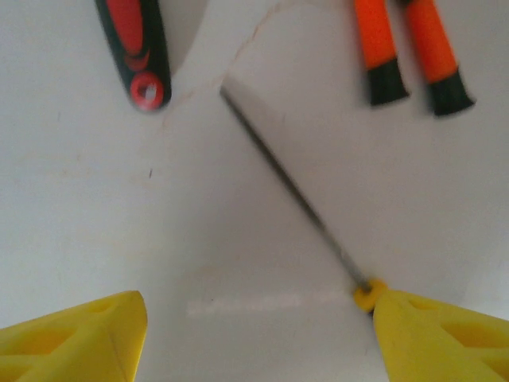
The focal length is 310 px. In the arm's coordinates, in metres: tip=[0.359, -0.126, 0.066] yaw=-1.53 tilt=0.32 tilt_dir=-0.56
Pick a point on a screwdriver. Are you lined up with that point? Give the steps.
Screwdriver: pixel (294, 195)
Going straight down, the gripper lands at: (240, 250)
Gap right in the image ≈ 0.024 m
Gap up in the image ≈ 0.024 m
Image right, in the arm's axes = (cos(yaw), sin(yaw)) = (cos(-1.53), sin(-1.53)) = (0.041, -0.999)
Image up, in the arm's axes = (-sin(yaw), cos(yaw)) = (0.999, 0.041)
Move = gap right * image right + gap up * image up = 0.024 * (0.041, -0.999) + 0.024 * (0.999, 0.041) = (0.025, -0.023) m
Target = tip + move = (0.359, -0.126) + (0.025, -0.023) = (0.384, -0.149) m
Distance to move = sqrt(0.025^2 + (-0.023)^2) = 0.034 m
Lined up (within 0.02 m)? 0.034 >= 0.02, so no
